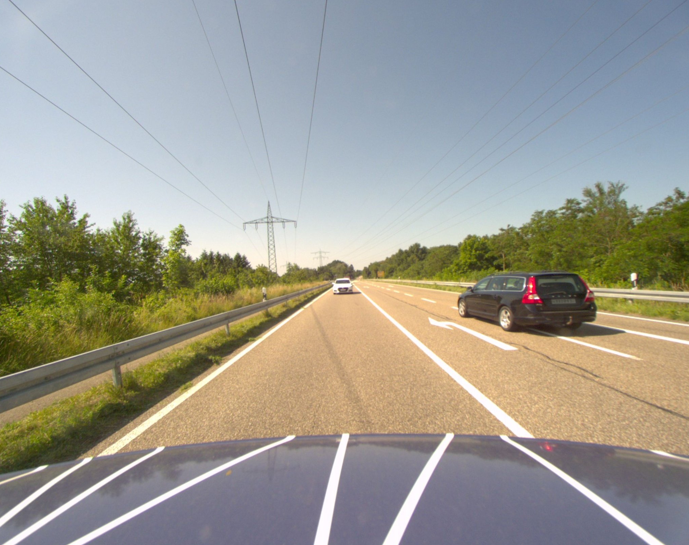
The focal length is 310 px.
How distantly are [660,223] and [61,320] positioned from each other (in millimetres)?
26361

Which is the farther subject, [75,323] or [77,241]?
[77,241]

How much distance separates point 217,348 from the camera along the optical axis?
737 centimetres

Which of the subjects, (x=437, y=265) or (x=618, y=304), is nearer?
(x=618, y=304)

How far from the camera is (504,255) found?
117ft

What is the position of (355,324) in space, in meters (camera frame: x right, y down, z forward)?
(0.40, 1.82, 10.59)

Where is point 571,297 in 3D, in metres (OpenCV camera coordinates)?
(4.22, 0.47, 5.68)

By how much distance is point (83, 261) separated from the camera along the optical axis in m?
19.6

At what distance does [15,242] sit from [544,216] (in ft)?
133

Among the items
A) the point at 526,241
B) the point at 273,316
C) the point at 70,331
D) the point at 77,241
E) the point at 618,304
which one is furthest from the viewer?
the point at 526,241

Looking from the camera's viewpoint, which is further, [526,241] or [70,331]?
[526,241]

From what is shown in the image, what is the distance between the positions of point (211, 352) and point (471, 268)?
3675cm

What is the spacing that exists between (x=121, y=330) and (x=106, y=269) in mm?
14774

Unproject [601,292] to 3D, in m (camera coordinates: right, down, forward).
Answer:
(4.73, 0.38, 5.62)

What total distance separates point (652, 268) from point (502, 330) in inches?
576

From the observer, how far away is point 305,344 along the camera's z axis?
25.6ft

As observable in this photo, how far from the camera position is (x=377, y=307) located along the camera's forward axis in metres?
16.1

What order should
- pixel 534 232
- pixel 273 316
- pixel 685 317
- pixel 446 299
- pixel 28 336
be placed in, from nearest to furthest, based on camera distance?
pixel 28 336
pixel 685 317
pixel 273 316
pixel 446 299
pixel 534 232

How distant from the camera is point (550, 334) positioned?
6.11 metres

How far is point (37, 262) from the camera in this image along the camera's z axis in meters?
18.3

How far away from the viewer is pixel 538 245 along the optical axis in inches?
1127

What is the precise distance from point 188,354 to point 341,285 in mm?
21962

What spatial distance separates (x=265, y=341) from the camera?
8414mm
